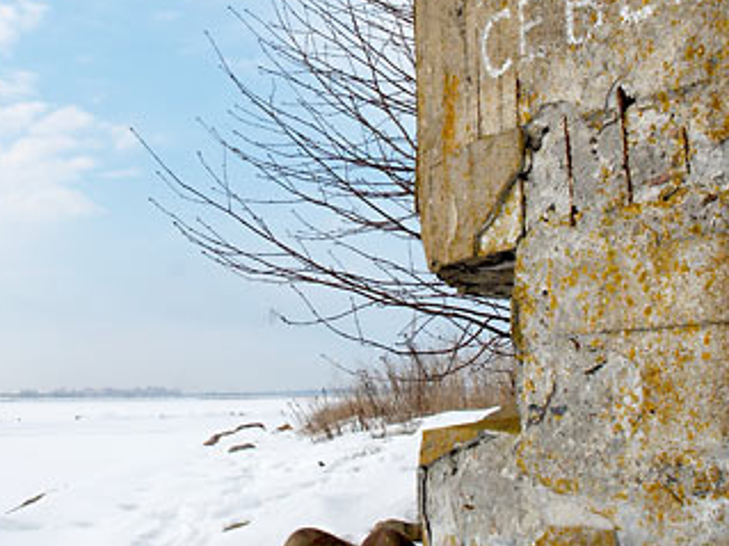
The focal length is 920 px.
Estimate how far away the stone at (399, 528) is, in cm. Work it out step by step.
Edges: (377, 524), (422, 535)
True size ~ 21.5 cm
Apparent size = sqrt((422 - 377)**2 + (535 - 524)**2) = 46 px
Distance = focal length * true size / apparent size = 920 * 21.5 / 46 = 430.0 cm
